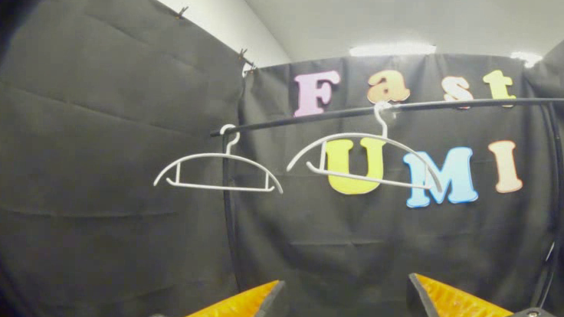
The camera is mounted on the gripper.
the spot at pixel column 333, row 151 depth	1186 mm
the spot at pixel column 159, row 57 → the spot at pixel column 333, row 151 length	1023 mm
camera depth of the spot at pixel column 221, row 93	1382 mm
the spot at pixel column 159, row 57 range from camera	984 mm
depth reading for the spot at pixel column 510, row 229	671 mm
depth to the spot at pixel column 179, row 214	1012 mm
distance camera to the spot at pixel column 368, row 290	928 mm
depth to the spot at pixel column 526, row 178	685 mm
